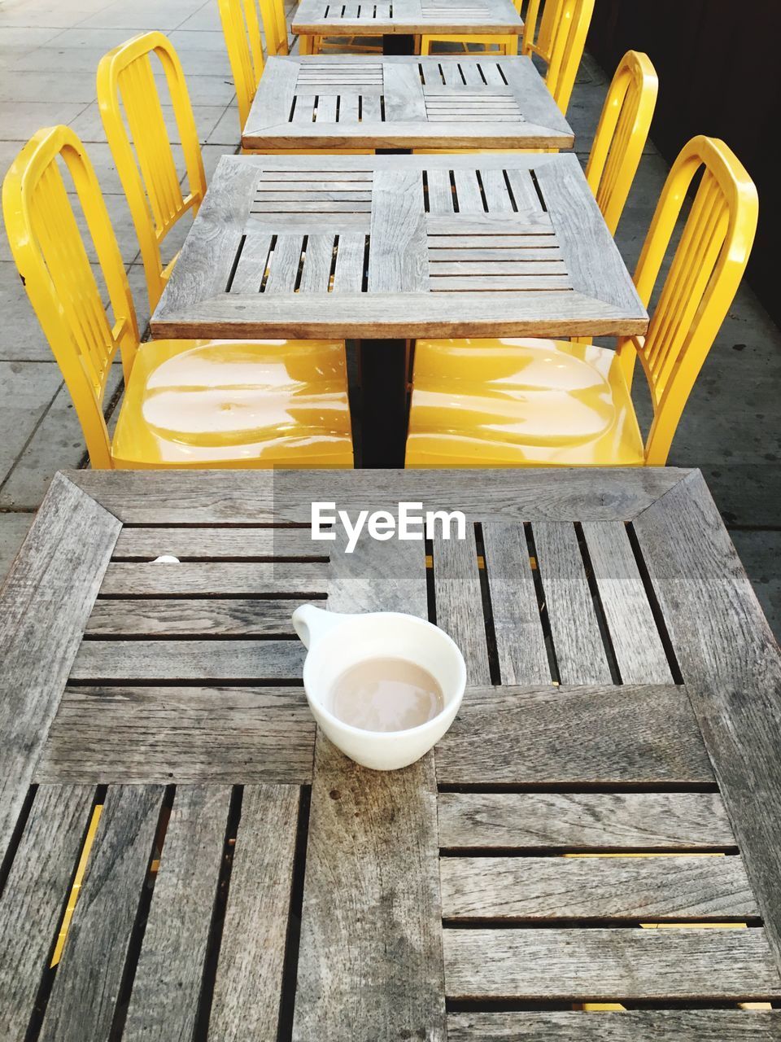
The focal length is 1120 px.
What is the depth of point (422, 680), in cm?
84.1
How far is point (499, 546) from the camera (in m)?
1.013
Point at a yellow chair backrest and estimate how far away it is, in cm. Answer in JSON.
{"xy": [691, 280], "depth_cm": 132.6}
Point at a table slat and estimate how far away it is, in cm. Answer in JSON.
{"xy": [595, 889], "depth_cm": 80.5}
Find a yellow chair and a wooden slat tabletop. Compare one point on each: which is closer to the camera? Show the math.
Yellow chair: at (591, 378), depth ≈ 154.7 cm
Wooden slat tabletop: at (398, 251), depth ≈ 136.5 cm
Compare the depths: 136.5 < 154.7
Answer: wooden slat tabletop
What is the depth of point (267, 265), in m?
1.337
